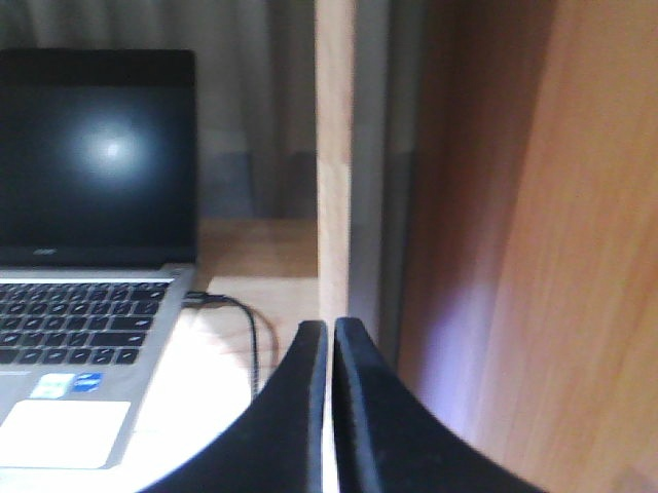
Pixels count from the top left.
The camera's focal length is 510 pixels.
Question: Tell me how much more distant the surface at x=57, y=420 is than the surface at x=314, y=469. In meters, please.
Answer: 0.290

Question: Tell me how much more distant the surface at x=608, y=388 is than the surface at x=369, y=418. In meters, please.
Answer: 0.164

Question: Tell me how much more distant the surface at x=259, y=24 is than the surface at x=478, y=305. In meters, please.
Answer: 0.182

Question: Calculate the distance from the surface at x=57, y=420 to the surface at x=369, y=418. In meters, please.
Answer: 0.354

